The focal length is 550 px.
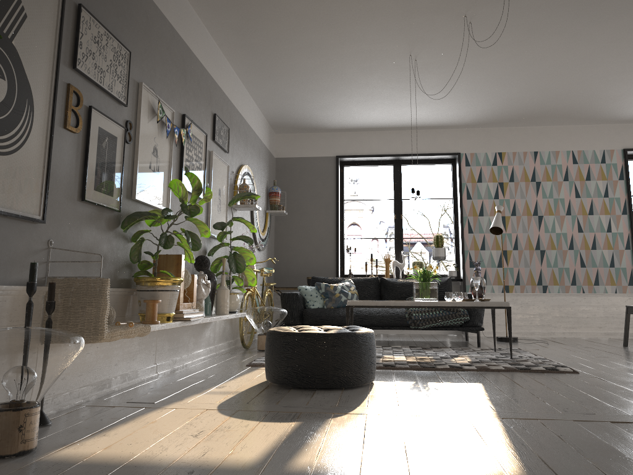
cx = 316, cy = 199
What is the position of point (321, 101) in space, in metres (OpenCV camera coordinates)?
(0.06, -1.26, 7.01)

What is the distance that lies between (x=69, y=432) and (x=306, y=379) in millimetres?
1388

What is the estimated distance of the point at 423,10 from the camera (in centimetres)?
476

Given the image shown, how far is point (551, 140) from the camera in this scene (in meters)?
7.93

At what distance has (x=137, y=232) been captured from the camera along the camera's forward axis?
349 centimetres

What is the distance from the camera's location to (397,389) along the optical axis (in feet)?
10.9

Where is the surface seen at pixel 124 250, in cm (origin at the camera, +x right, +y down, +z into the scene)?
(-120, 32, 341)

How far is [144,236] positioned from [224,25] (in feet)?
7.56

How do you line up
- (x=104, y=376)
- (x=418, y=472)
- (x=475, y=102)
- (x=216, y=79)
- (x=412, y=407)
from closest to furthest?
(x=418, y=472), (x=412, y=407), (x=104, y=376), (x=216, y=79), (x=475, y=102)

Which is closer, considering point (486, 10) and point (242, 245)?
point (486, 10)

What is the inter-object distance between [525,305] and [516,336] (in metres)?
0.92

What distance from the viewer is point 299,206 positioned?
821 cm

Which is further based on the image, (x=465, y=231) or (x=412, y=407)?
(x=465, y=231)

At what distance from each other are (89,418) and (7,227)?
94 centimetres

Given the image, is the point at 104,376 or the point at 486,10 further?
the point at 486,10

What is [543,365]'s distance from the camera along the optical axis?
13.9 feet

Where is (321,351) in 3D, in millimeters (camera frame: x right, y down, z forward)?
(28, 906, 3273)

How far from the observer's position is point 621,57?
5.68 meters

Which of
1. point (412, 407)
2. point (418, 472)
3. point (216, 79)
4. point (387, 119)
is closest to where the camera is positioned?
point (418, 472)

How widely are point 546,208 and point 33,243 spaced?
22.9ft

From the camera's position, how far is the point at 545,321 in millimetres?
7526

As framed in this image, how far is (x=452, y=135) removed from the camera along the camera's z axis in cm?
812

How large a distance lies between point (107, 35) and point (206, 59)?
1938mm
